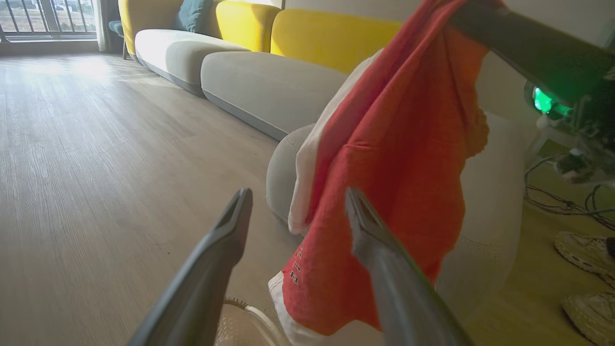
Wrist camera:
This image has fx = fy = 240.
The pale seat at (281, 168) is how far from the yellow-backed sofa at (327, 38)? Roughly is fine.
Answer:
45 inches
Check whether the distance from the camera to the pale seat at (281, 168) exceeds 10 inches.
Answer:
yep
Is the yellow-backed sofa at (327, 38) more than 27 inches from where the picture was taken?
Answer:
yep
